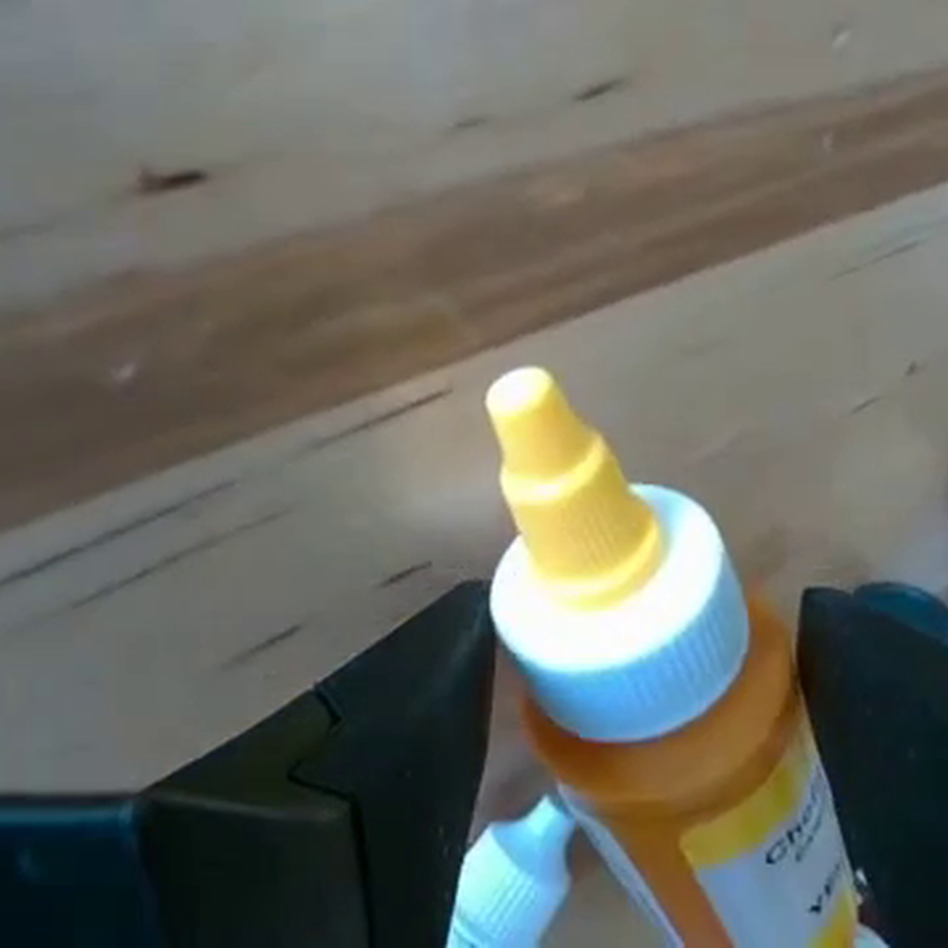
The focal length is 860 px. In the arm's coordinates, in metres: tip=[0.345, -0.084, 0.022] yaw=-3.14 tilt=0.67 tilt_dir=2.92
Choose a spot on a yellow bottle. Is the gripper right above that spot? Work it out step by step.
Yellow bottle: at (646, 685)
Spot straight below the gripper: (663, 628)
Offset right in the picture ~ -0.016 m
Offset up in the picture ~ 0.009 m, after correcting for the viewing angle (in raw pixels, the point is below the landing spot)
Picture right, in the arm's axes = (cos(yaw), sin(yaw)) = (cos(-3.14), sin(-3.14)) = (-1.000, -0.002)
Picture up, in the arm's axes = (-sin(yaw), cos(yaw)) = (0.002, -1.000)
Move = offset right * picture right + offset up * picture up = -0.016 * (-1.000, -0.002) + 0.009 * (0.002, -1.000) = (0.016, -0.009) m
New position = tip + move = (0.345, -0.084) + (0.016, -0.009) = (0.361, -0.093) m
Distance to move = sqrt(0.016**2 + (-0.009)**2) = 0.018 m
Lined up (within 0.02 m)? 0.018 < 0.02, so yes
